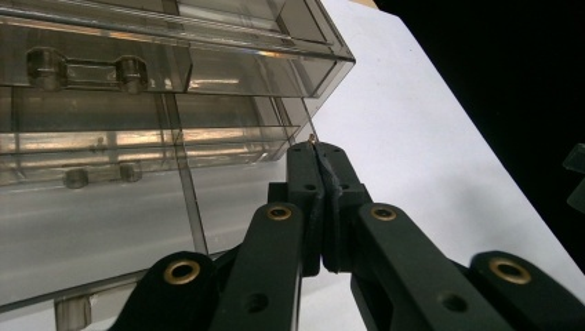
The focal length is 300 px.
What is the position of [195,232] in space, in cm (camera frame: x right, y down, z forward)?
(-5.8, 4.0, 17.9)

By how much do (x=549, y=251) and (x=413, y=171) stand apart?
209mm

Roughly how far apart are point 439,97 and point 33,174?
443 mm

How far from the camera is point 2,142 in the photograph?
133 mm

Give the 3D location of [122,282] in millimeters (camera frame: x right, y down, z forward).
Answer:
(-63, 43, 110)

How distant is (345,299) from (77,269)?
157 mm

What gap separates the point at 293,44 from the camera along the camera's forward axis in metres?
0.14

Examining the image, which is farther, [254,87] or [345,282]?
[345,282]

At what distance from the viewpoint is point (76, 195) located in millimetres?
161

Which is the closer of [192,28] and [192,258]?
[192,258]

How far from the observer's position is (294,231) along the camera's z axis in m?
0.07

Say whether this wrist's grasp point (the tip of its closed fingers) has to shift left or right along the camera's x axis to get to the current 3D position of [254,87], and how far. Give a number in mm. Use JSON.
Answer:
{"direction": "left", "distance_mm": 29}

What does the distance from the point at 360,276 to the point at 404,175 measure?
239 mm

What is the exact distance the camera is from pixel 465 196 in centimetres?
32.8

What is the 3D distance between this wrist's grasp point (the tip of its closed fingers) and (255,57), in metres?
0.06

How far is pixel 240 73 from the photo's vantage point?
0.453 feet

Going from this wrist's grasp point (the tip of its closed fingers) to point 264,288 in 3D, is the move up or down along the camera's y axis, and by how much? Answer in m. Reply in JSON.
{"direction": "down", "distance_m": 0.019}

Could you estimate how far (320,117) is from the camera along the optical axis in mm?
281

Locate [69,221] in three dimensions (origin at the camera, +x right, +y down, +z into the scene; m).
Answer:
(-0.115, 0.029, 0.154)

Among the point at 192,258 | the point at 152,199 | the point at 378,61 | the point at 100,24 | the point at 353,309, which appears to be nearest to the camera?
the point at 192,258

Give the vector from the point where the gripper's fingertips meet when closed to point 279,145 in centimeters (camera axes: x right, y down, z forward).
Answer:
(-1.9, -1.6, 9.3)

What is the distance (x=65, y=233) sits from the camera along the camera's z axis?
15.0cm

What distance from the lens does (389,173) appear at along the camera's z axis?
28.8cm

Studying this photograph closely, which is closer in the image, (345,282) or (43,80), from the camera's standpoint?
(43,80)

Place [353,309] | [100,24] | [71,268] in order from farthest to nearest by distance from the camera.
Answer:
[353,309] > [71,268] > [100,24]

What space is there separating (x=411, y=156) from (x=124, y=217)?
270 millimetres

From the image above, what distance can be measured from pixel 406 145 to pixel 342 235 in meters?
0.27
